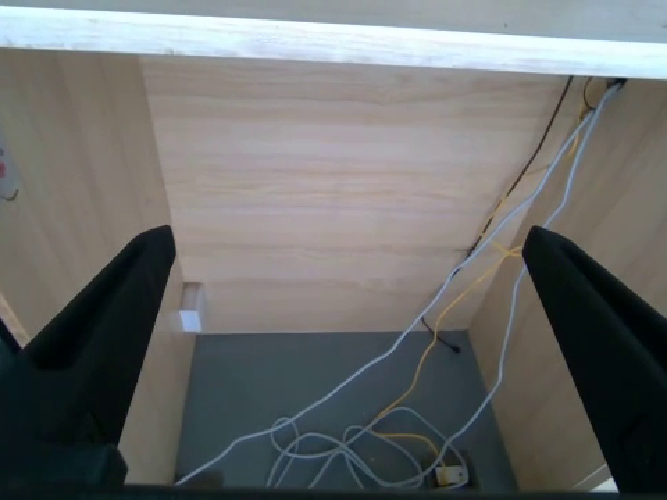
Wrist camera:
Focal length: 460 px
How far is the small white block seen at <189, 322> from where the picture was taken? In centimetres, please. 106.3 cm.
Estimate the camera's range to pixel <188, 167>. In centimetres, please. 86.2 cm.
I want the one farther from the camera, the pale wood back panel seen at <320, 207> or the grey floor seen at <292, 375>. The grey floor.
Along the viewing direction, how far away is pixel <224, 189>? In centimetres, please. 90.3 cm.
Pixel <311, 360> is how far from the camera? In centimetres, please. 118.9 cm.
Estimate depth: pixel <373, 435>. In centimetres, please. 107.7 cm.
